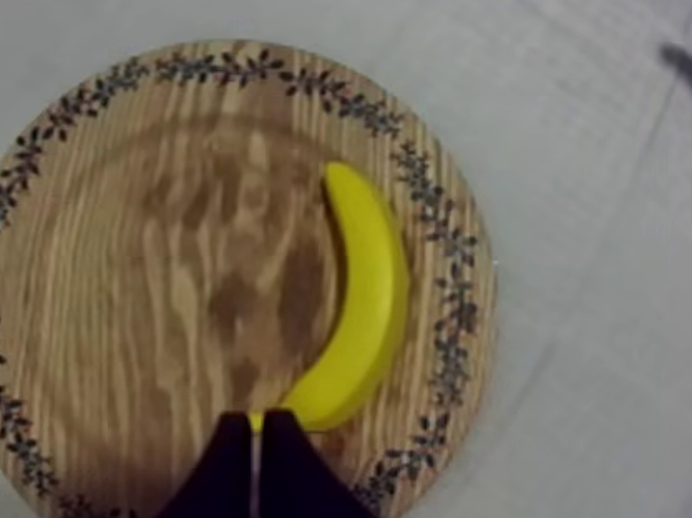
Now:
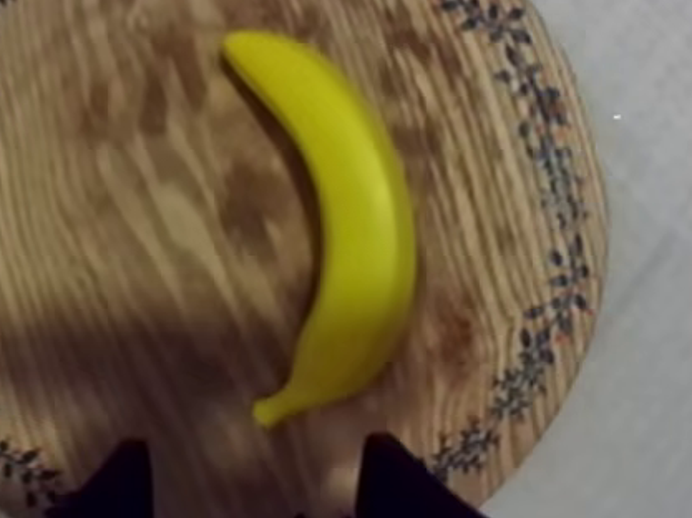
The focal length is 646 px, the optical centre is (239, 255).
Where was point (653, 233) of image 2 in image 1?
[536, 341]
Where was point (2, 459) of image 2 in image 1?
out of view
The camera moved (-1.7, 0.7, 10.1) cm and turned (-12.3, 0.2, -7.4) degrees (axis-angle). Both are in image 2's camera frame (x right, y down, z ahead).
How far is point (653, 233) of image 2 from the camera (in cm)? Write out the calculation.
Same point in image 1: (536, 341)
Lens distortion: too large to triangulate
Depth ≈ 24.1 cm
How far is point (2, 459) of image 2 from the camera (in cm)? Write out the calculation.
Same point in image 1: out of view, so can't triangulate
Depth ≈ 27.4 cm
